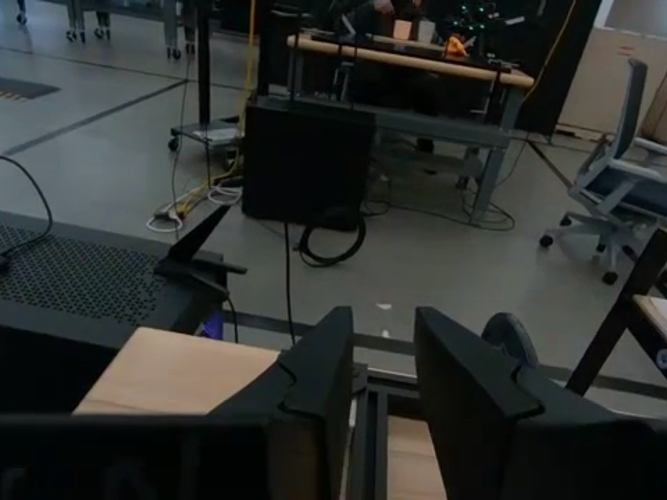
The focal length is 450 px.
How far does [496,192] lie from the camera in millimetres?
3132

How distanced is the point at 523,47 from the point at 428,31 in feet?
2.600

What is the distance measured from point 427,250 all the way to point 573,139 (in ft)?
8.702

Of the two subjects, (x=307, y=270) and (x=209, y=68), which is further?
(x=209, y=68)

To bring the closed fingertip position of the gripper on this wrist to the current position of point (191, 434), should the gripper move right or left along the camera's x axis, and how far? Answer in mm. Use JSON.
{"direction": "left", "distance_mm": 25}

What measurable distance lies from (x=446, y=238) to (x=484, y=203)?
36.4cm

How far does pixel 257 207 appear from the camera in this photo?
2436mm

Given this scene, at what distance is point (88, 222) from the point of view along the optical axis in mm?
2123

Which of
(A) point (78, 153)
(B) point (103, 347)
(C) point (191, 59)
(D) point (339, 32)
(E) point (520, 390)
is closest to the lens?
(E) point (520, 390)

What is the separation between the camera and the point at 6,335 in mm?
579

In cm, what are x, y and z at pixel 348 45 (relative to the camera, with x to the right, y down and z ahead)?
(7.3, -100.0, 219.4)

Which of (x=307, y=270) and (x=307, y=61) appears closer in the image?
(x=307, y=270)

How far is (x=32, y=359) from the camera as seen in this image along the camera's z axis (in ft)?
1.940

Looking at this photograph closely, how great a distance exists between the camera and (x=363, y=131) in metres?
2.180

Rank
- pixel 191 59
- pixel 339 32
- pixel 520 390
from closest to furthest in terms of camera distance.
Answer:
1. pixel 520 390
2. pixel 339 32
3. pixel 191 59

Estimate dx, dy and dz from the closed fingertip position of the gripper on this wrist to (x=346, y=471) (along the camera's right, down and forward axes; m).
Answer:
(-0.007, 0.104, 0.140)

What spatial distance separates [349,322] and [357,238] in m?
2.229

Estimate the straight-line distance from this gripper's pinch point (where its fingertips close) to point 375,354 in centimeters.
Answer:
160.1

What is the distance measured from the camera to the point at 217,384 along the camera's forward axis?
0.304 metres

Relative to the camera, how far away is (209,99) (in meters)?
3.111

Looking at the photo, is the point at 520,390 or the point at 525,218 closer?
the point at 520,390

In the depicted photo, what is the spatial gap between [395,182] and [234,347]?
2852mm

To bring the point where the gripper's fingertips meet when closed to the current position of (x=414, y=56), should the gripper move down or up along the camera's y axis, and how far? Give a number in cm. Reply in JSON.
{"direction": "up", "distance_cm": 97.3}

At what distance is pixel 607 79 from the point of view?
374.1 centimetres

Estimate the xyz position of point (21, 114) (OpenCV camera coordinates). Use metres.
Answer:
(-2.130, -0.926, 3.128)

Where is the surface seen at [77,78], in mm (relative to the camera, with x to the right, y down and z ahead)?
(-2251, -1509, 4013)

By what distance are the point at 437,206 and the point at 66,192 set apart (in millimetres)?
2083
